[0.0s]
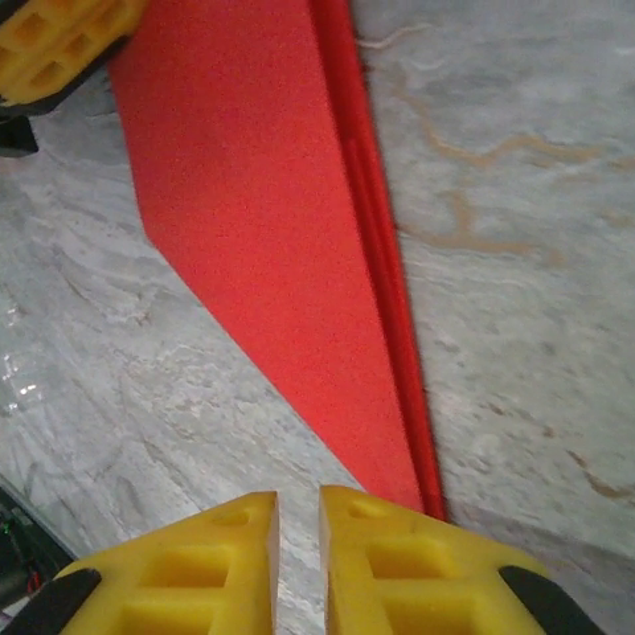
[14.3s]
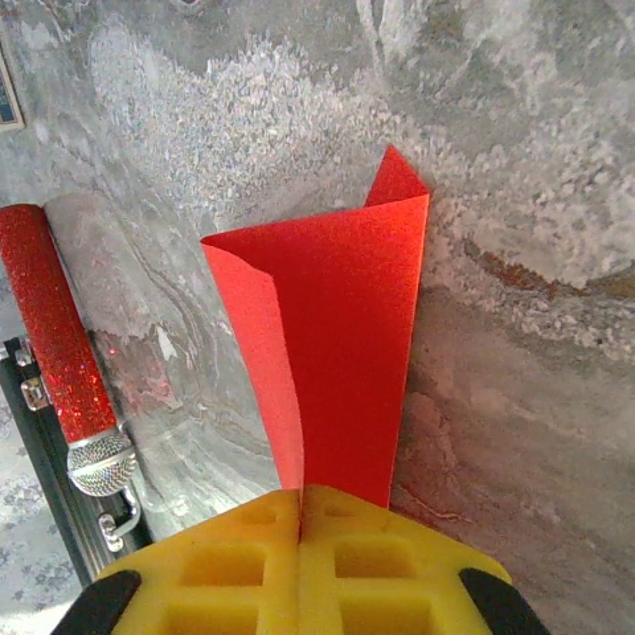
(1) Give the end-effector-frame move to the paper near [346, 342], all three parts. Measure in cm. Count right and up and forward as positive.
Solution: (+1.0, +2.2, +2.5)
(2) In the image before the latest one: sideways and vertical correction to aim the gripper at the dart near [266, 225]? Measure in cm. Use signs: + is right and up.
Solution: (-0.8, +3.9)
